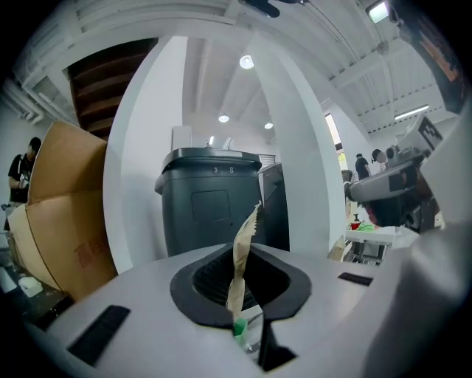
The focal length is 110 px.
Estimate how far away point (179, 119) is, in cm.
203.0
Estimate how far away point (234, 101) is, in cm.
467.0
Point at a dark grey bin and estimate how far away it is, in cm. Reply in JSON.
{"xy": [209, 189], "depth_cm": 46.6}
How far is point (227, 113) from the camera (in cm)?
539.6
